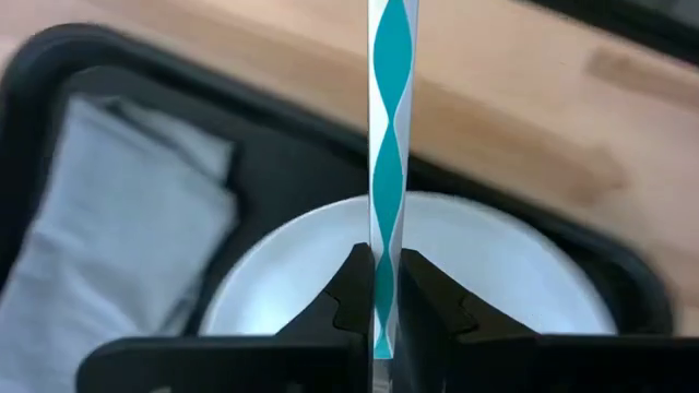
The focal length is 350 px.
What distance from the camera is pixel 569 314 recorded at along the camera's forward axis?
0.22 meters

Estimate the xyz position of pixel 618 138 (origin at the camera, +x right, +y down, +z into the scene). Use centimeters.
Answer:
(17.3, -4.0, 22.7)

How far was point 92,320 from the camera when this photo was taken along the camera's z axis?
0.28 meters

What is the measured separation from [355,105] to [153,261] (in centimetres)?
19.0

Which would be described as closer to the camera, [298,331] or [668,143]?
[298,331]

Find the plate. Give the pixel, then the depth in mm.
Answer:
[459, 262], 232 mm

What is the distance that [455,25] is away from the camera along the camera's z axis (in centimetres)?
23.2

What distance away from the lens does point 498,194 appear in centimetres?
22.7

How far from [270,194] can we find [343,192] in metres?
0.05

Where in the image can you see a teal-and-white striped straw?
(388, 131)

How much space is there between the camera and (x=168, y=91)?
0.25 meters

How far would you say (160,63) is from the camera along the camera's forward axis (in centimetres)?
23.9

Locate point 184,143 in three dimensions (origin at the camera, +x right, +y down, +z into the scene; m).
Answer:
(-0.123, -0.041, 0.256)

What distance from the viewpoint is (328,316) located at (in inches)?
2.52

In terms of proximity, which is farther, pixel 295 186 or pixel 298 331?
pixel 295 186

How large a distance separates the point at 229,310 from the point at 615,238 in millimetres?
264

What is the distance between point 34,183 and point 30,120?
4.9 cm

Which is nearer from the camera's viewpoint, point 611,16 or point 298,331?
point 298,331

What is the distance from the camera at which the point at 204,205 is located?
0.25 meters
